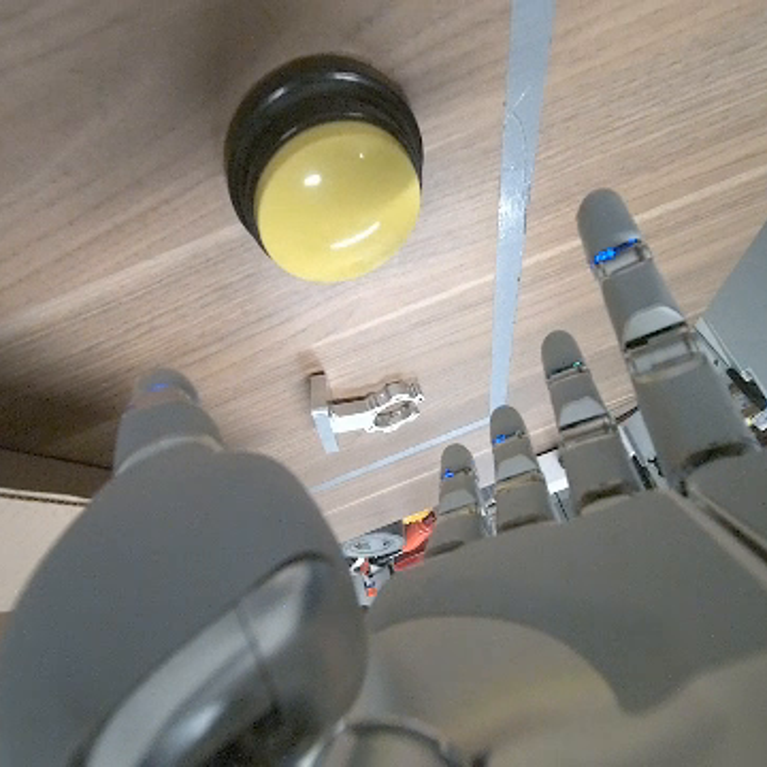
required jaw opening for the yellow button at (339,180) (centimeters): 7
